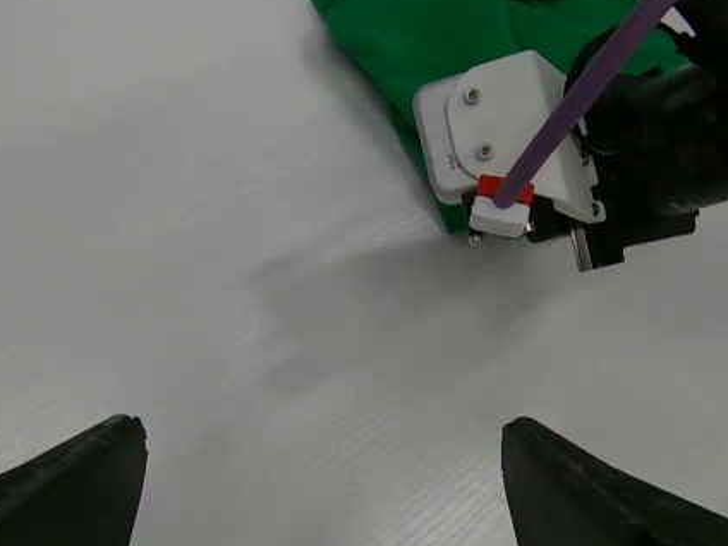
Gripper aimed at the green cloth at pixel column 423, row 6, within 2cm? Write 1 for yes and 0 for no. 0
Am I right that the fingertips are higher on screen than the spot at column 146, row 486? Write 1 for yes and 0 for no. 1
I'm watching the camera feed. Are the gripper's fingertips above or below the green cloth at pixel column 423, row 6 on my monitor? below
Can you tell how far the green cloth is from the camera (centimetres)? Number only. 35.1
